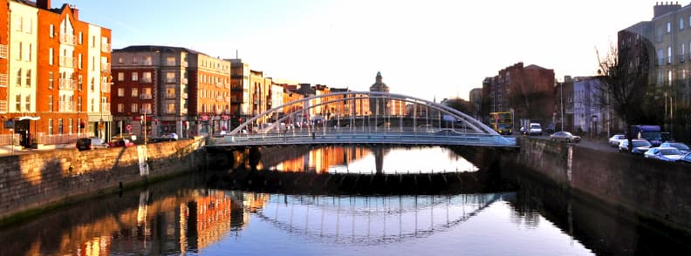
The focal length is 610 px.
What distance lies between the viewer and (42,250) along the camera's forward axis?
23922mm

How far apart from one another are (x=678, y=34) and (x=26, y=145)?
51.8 meters

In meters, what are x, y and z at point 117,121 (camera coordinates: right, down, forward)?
(-28.43, -0.82, 76.19)

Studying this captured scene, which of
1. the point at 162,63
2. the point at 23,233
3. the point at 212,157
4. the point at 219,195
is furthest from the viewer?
the point at 162,63

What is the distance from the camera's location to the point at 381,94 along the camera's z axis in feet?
191

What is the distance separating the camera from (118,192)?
126ft

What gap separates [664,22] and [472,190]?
25.5m

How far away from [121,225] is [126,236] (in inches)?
91.5

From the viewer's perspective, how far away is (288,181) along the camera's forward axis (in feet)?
165

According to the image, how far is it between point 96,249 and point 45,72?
26.6 metres

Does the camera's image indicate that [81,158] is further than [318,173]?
No

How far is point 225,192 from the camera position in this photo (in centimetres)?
4278

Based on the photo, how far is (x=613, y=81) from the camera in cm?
4750

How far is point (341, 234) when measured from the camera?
2964 cm

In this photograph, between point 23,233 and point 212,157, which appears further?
point 212,157

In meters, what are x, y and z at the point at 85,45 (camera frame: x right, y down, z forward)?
(-22.34, -7.07, 52.44)

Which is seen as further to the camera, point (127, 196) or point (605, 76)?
point (605, 76)

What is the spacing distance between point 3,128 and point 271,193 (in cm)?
1839

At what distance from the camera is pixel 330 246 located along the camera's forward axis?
26672mm

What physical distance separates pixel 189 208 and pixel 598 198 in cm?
2260

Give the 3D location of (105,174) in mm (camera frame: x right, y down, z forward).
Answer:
(-14583, 2832, 37094)

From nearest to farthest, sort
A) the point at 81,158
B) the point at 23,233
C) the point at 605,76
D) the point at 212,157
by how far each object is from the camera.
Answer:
the point at 23,233 → the point at 81,158 → the point at 605,76 → the point at 212,157

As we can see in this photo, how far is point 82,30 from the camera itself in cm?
5194
